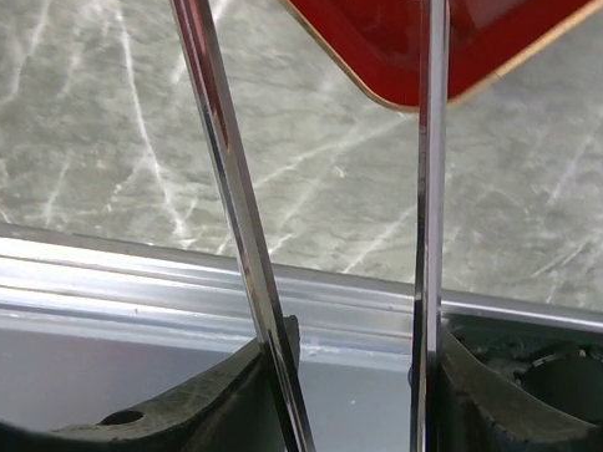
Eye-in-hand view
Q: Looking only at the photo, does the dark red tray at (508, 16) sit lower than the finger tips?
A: No.
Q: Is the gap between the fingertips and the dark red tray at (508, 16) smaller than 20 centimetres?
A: Yes.
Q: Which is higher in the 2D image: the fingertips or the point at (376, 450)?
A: The fingertips.
